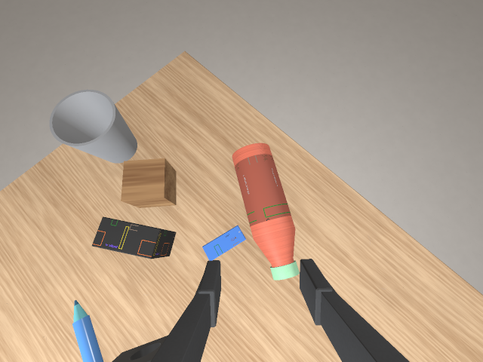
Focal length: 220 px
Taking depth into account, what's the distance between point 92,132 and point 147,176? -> 11.4 centimeters
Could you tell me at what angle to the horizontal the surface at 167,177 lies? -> 88°
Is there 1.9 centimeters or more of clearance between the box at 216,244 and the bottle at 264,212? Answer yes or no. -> No
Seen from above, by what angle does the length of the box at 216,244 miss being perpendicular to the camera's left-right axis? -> 58°
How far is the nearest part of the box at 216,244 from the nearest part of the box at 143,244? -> 3.9 centimeters
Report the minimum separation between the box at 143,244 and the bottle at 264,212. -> 9.2 centimeters
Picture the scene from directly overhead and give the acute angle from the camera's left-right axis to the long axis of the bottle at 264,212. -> 76°
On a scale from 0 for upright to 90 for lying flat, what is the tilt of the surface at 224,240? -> 90°
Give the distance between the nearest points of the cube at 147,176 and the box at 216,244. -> 6.6 centimeters
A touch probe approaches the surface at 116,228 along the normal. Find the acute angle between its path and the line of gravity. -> 0°
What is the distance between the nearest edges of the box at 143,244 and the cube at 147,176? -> 2.0 centimeters
